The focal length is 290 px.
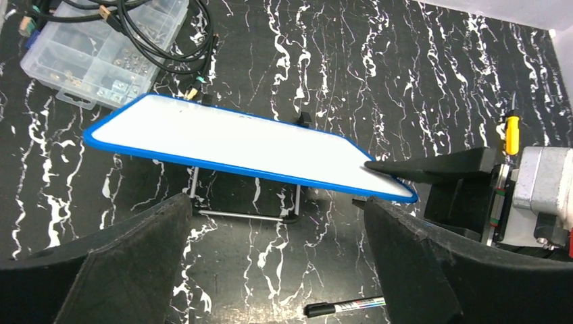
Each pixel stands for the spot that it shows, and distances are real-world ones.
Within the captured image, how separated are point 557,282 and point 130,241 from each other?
10.1 cm

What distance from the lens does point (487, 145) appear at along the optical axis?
1.884ft

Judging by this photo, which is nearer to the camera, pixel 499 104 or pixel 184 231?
pixel 184 231

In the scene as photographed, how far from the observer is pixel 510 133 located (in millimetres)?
585

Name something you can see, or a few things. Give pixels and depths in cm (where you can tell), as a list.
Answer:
- wire stand [244, 216]
- board [230, 146]: 27.2 cm

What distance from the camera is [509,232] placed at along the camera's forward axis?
0.683 feet

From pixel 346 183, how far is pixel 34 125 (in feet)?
1.29

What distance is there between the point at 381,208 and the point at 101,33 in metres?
0.42

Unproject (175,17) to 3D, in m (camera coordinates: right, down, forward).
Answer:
(-0.153, -0.213, 0.419)

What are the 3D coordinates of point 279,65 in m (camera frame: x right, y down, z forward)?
(-0.003, -0.166, 0.489)

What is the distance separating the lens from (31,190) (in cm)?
35.0

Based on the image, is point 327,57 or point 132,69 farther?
point 327,57

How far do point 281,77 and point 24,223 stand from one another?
397mm

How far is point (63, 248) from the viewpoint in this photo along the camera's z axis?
81 millimetres

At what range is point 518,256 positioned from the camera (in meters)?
0.07

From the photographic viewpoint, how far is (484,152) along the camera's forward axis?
0.23m

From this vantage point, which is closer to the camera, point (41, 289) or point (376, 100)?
point (41, 289)

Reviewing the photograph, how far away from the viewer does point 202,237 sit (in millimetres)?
391
